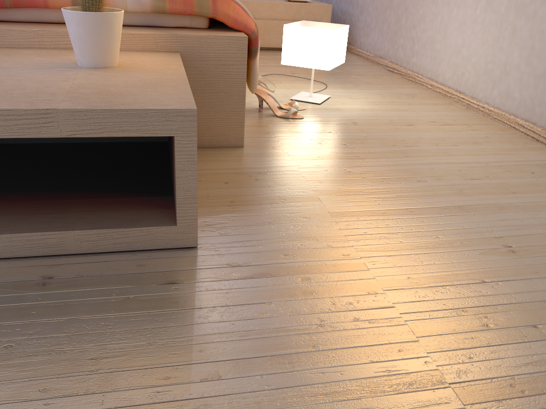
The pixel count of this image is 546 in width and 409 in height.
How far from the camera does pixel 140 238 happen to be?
3.39 feet

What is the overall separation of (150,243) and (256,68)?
85 cm

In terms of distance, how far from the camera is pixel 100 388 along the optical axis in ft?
2.32

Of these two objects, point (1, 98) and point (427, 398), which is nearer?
point (427, 398)

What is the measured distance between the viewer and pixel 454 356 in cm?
81

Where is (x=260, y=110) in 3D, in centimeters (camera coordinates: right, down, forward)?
(-5, -40, 210)

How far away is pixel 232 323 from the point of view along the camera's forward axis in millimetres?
855

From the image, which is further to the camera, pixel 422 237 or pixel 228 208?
pixel 228 208

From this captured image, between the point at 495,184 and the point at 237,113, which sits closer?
the point at 495,184

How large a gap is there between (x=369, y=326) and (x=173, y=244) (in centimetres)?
44

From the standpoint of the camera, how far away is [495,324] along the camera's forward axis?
0.90 m

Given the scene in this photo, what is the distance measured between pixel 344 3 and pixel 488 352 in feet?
11.7

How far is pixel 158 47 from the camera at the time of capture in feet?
4.87

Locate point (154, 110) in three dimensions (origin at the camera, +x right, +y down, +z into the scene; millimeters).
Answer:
(-220, -174, 925)

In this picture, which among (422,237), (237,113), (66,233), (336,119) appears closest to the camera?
(66,233)

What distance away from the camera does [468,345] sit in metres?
0.84

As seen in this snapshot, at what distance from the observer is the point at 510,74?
2.12m

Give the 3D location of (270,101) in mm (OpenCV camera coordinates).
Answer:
(-10, -427, 2060)

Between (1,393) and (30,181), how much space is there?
0.63m

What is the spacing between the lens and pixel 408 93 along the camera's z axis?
259 cm

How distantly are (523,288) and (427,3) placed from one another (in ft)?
7.11

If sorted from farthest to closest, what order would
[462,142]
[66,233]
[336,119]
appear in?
[336,119], [462,142], [66,233]

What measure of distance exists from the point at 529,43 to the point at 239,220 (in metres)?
1.53
